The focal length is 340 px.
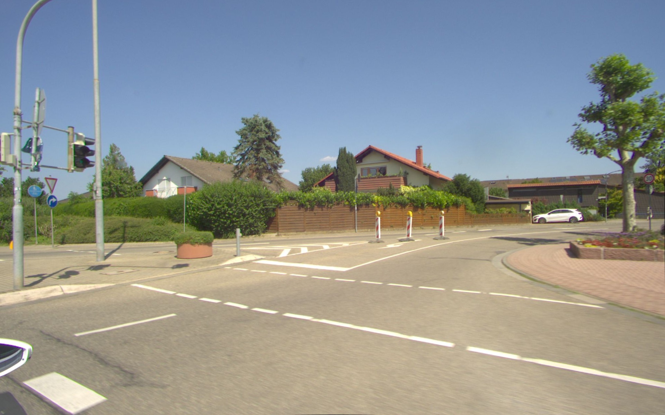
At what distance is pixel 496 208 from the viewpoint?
36.3m

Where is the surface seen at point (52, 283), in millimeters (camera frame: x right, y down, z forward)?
(-5750, 1382, 6968)

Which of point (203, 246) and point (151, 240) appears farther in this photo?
point (151, 240)

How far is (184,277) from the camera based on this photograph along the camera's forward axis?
8.35 metres

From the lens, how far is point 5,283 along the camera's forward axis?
7755mm

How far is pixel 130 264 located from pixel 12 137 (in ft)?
14.9

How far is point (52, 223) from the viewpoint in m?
22.4

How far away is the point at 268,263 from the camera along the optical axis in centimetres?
1083

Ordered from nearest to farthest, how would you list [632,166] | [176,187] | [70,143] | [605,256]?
1. [70,143]
2. [605,256]
3. [632,166]
4. [176,187]

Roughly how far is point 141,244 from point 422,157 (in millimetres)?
26979

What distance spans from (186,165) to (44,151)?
92.5ft

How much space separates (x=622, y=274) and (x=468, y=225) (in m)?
20.3

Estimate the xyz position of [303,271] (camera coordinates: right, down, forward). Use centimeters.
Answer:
(-80, 152, 921)

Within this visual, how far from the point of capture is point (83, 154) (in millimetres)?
7997

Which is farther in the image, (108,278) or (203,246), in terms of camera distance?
(203,246)

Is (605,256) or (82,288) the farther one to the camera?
(605,256)

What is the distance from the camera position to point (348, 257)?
12.3 meters

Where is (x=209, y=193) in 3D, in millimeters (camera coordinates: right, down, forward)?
(-7233, -1157, 19942)

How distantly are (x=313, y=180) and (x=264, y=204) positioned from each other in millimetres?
19256

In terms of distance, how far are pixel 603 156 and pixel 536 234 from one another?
891 cm

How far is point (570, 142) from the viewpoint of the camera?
15.7 m

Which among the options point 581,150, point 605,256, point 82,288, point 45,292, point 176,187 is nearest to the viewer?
point 45,292

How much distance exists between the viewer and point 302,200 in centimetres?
2217
